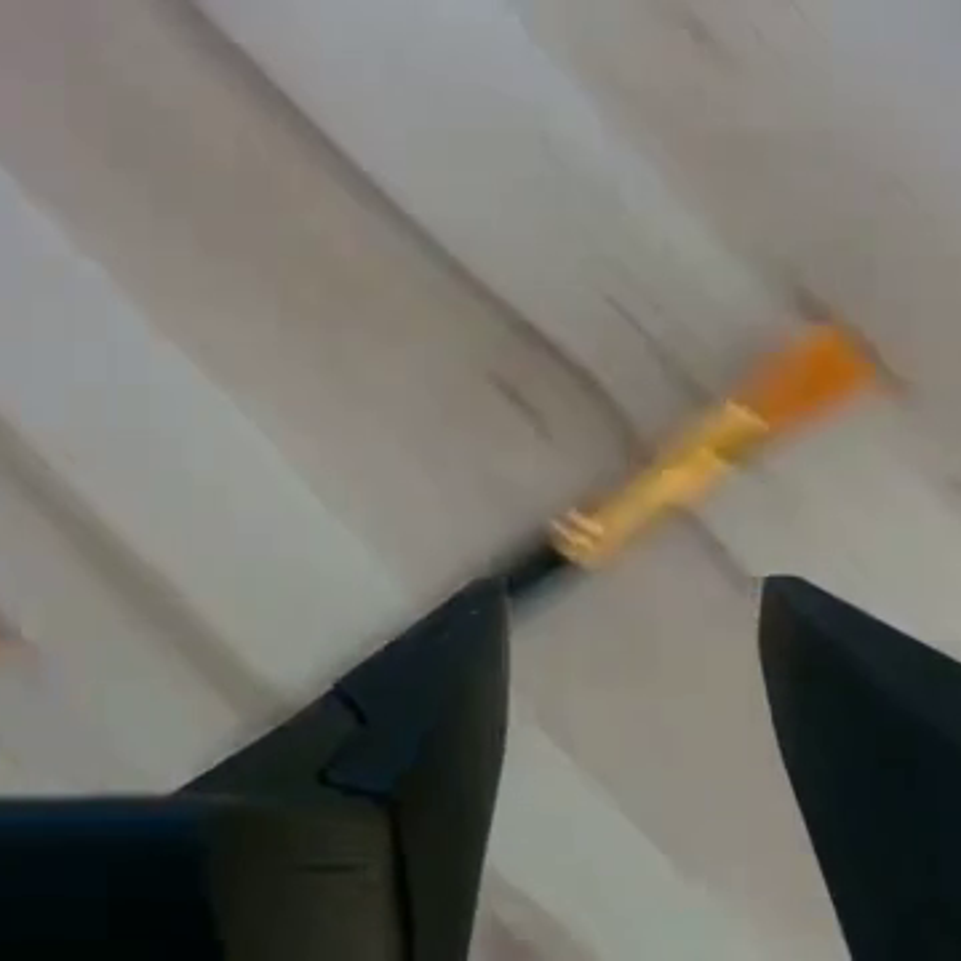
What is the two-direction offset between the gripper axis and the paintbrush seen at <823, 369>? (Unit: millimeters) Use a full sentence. Depth aside, aligning with the paintbrush seen at <823, 369> needs a move of 30 millimeters to the right and 22 millimeters up.
